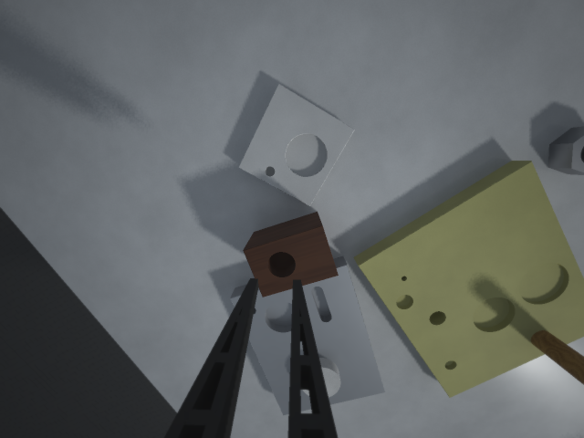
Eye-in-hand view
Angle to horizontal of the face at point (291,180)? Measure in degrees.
0

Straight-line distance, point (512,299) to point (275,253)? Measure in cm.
21

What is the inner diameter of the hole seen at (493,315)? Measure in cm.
4

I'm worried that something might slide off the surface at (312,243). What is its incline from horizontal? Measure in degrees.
0

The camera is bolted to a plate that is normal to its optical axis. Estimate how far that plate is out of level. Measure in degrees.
15

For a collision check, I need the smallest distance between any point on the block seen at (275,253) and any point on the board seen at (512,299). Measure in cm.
2

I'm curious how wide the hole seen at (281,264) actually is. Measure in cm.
2

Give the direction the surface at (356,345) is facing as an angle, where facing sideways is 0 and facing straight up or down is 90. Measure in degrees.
90

